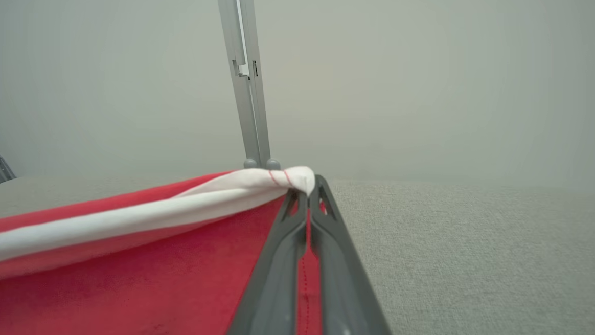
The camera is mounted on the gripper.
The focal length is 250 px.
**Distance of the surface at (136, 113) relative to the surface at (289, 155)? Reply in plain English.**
The surface at (289, 155) and the surface at (136, 113) sit about 17.8 in from each other.

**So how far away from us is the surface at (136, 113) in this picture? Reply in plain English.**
Measured from the camera, the surface at (136, 113) is 28.1 in away.

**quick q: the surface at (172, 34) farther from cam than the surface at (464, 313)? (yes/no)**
yes

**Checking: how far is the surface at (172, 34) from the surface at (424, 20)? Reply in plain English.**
As the crow flies, the surface at (172, 34) to the surface at (424, 20) is 22.4 in.

